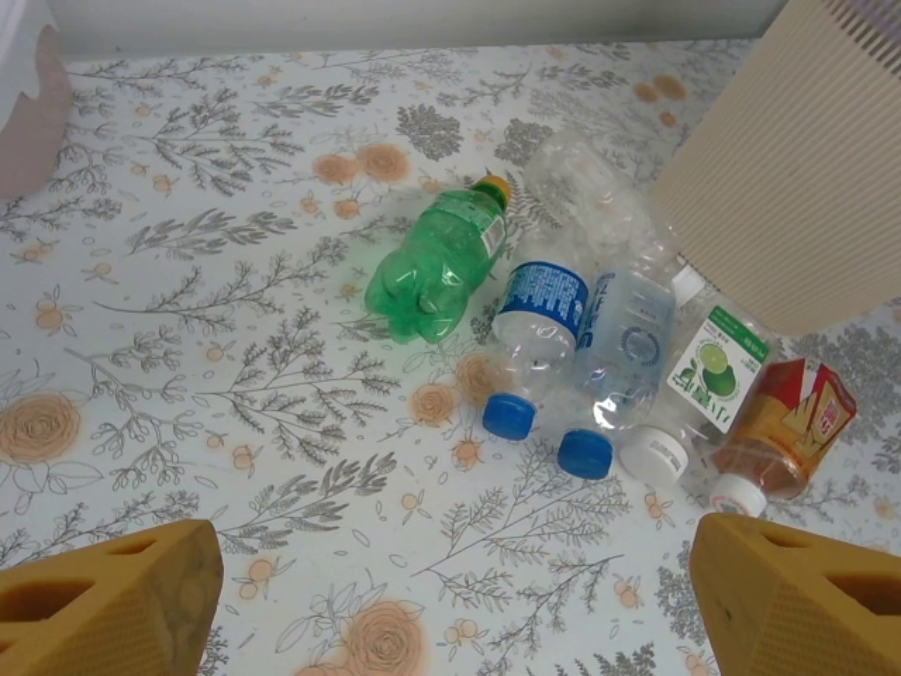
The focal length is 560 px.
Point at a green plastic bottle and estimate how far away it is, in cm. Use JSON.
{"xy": [424, 282], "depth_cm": 32.6}
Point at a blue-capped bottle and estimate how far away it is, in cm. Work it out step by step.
Pixel: (532, 337)
Opposite edges: (493, 321), (576, 341)
Size in the image = √((576 − 493)² + (341 − 321)²) = 85 px
Actual size ≈ 5.5 cm
Distance = focal length × actual size ÷ size in the image = 560 × 5.5 ÷ 85 = 36.2 cm
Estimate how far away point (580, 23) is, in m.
0.624
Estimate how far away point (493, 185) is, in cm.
41.8
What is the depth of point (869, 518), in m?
0.421
